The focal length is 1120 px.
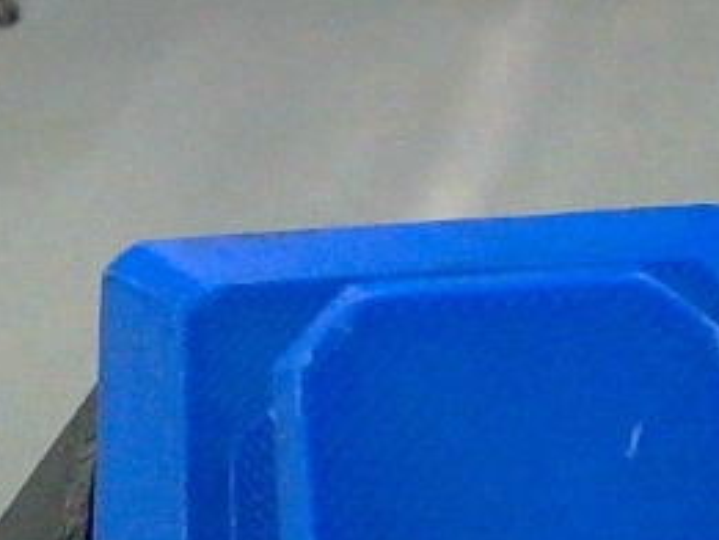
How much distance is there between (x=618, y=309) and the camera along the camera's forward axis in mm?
71

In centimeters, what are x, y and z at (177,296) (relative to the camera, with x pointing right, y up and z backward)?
(-1.1, -0.2, -7.0)

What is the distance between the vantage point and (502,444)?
0.069 m

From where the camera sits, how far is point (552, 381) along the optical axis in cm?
7.0

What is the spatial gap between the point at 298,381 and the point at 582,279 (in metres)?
0.019

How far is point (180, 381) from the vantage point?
6.9cm

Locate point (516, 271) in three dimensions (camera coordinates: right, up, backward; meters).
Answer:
(0.010, 0.000, -0.071)

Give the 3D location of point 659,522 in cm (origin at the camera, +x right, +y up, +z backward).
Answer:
(1.8, -1.5, -6.9)

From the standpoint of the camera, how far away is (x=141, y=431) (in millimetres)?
70

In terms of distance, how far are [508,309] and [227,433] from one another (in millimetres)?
19

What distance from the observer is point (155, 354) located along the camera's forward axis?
7.0 cm

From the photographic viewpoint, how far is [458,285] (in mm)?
70

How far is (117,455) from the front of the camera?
0.070 metres

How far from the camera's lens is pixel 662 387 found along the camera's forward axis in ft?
0.233
